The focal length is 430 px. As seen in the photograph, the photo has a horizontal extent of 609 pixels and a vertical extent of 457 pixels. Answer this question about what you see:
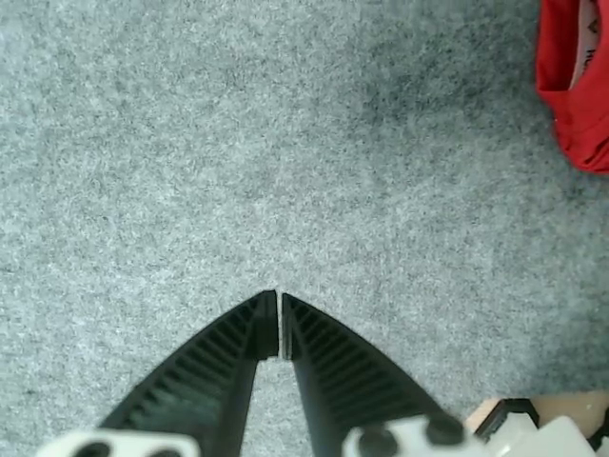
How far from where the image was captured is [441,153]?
0.647ft

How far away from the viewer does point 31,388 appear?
0.872ft

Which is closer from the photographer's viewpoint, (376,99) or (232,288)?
(376,99)

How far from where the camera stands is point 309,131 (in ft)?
0.67

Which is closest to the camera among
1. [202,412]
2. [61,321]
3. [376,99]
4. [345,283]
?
[202,412]

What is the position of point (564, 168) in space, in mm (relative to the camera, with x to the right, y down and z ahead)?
(117, -27, 192)

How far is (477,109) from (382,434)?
0.16m

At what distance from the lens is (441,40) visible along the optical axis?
0.18m

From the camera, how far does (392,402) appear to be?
0.09m

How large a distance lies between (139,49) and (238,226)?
96 mm

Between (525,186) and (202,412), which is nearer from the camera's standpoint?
(202,412)

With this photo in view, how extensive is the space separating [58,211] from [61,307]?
57 millimetres

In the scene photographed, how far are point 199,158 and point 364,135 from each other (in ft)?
0.27

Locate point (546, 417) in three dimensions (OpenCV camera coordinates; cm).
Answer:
(12.9, 9.9, 22.7)

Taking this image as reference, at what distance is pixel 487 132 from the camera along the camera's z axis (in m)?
0.19

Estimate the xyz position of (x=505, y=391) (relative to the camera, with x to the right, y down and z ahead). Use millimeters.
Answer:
(104, 83, 220)

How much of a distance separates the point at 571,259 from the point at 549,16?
0.351 feet

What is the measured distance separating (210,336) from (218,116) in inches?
5.10

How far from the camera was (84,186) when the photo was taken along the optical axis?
0.743 feet

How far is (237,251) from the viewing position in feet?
0.73

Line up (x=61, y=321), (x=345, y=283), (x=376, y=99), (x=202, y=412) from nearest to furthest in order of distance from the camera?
(x=202, y=412) < (x=376, y=99) < (x=345, y=283) < (x=61, y=321)

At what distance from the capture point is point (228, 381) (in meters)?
0.09

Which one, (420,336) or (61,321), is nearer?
(420,336)
